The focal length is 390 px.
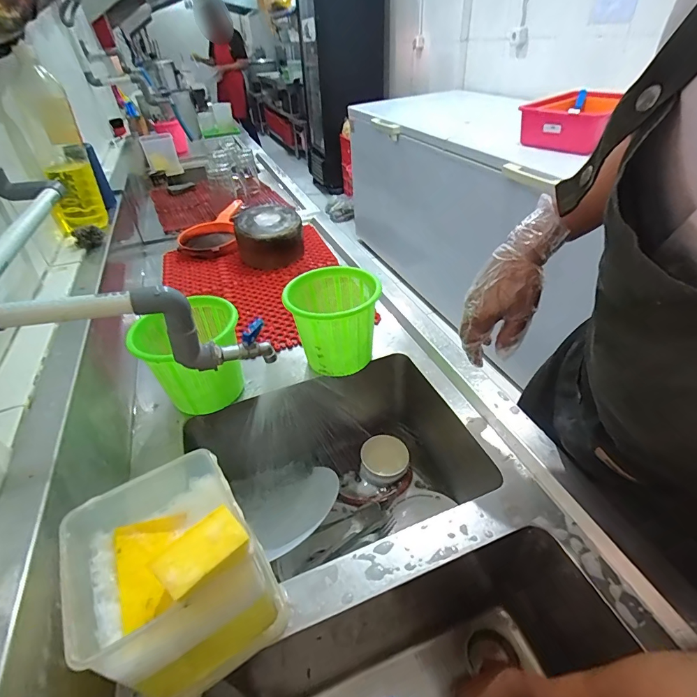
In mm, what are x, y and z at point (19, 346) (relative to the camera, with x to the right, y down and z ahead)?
(-431, -3, 513)

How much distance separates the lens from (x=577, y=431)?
0.476m

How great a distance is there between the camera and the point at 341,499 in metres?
0.724

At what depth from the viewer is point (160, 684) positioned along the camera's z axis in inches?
13.78

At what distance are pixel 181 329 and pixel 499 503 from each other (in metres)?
0.426

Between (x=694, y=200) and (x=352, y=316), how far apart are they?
0.428 m

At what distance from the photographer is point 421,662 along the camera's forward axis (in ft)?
1.878

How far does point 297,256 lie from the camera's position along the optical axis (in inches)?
43.45

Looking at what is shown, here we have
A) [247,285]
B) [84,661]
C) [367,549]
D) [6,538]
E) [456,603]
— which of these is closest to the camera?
[84,661]

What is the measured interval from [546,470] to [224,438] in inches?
21.22

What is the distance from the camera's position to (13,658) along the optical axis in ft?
0.919

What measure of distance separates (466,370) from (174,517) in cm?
48.9

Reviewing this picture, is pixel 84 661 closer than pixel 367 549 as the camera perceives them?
Yes

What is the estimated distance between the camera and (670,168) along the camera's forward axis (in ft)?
0.744

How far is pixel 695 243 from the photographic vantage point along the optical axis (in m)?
0.209

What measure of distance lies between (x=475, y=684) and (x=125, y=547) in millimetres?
451

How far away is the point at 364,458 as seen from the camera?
80.4 cm

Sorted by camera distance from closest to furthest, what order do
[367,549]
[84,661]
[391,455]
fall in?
[84,661] → [367,549] → [391,455]

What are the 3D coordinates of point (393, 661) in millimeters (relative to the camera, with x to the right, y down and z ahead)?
(66, 457, 572)

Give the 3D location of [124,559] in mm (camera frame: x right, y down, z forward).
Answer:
(-207, 195, 362)

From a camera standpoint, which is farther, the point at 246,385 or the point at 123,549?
the point at 246,385

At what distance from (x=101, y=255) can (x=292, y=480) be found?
0.609 metres

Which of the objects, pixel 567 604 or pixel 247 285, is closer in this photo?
pixel 567 604
